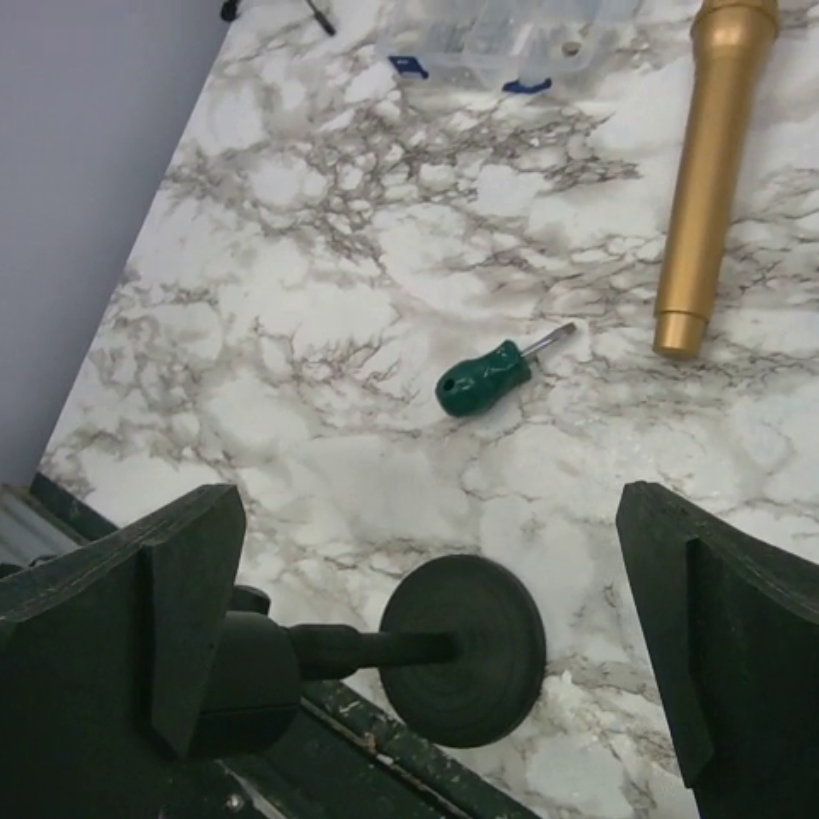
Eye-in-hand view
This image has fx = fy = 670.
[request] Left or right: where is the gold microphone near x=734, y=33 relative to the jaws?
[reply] right
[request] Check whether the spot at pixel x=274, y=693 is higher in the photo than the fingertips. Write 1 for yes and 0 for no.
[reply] 0
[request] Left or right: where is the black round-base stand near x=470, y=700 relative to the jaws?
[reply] right
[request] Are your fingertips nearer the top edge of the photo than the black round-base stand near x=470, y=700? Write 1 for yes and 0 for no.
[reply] 1
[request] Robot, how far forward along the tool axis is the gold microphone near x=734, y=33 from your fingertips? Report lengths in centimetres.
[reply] 32.8
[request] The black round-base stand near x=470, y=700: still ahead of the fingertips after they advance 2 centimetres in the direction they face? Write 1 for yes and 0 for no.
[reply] 1
